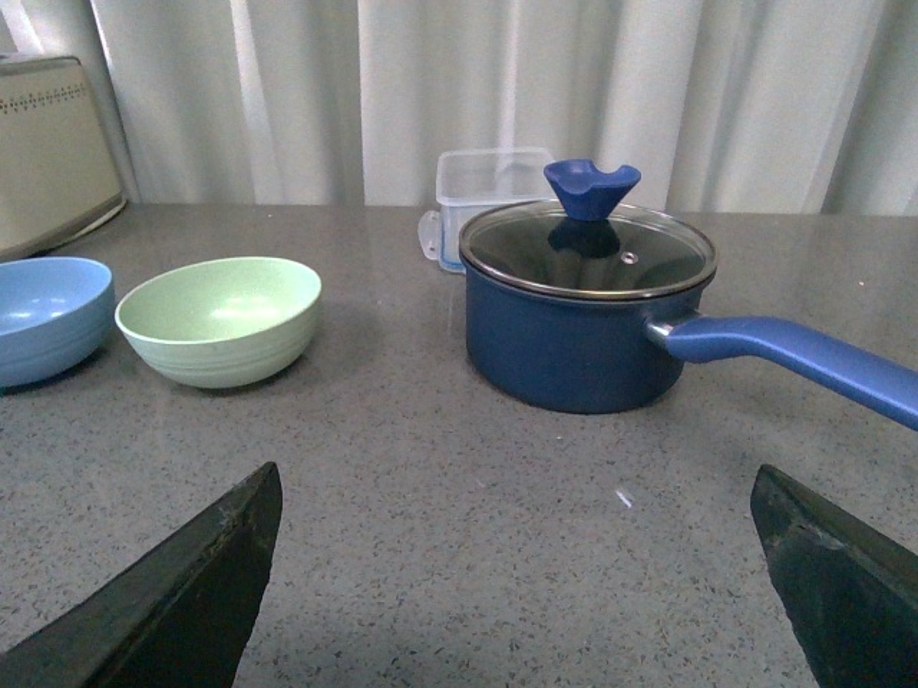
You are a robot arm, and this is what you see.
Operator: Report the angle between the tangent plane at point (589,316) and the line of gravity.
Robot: 8 deg.
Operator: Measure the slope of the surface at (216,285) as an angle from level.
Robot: 66 deg.
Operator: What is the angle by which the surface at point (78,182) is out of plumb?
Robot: 0 deg.
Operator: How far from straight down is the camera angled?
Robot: 60 deg.
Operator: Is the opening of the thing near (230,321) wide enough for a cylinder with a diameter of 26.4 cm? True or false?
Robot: False.
